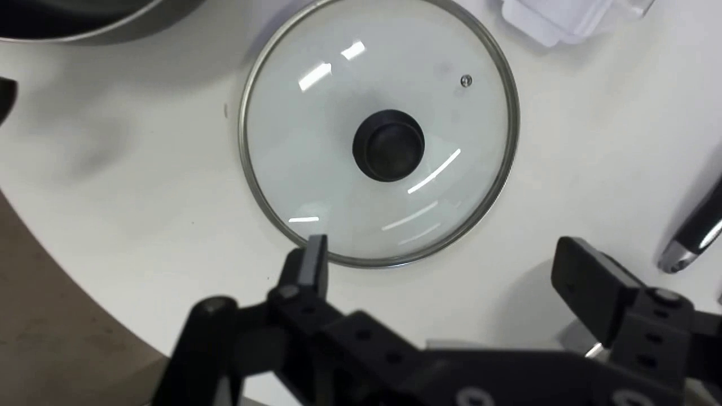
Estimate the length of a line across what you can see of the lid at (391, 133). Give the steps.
Real size ≈ 24.3 cm
Edges: (240, 133), (518, 133)
Size in the image = 518 − 240 = 278 px
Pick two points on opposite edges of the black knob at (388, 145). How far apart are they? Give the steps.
Real size ≈ 5.8 cm
Edges: (363, 121), (413, 170)
Size in the image = √((413 − 363)² + (170 − 121)²) = 70 px
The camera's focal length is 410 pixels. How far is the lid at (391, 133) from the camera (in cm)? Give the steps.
Distance from the camera = focal length × real size ÷ size in the image = 410 × 24.3 ÷ 278 = 35.8 cm
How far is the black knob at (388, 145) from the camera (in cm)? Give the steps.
Distance from the camera = focal length × real size ÷ size in the image = 410 × 5.8 ÷ 70 = 34.0 cm
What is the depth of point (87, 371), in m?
1.257
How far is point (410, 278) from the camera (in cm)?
40.2
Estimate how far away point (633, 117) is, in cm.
37.3
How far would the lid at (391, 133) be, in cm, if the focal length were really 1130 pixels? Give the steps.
Distance from the camera = focal length × real size ÷ size in the image = 1130 × 24.3 ÷ 278 = 98.8 cm
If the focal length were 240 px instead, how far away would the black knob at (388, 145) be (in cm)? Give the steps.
Distance from the camera = focal length × real size ÷ size in the image = 240 × 5.8 ÷ 70 = 19.9 cm
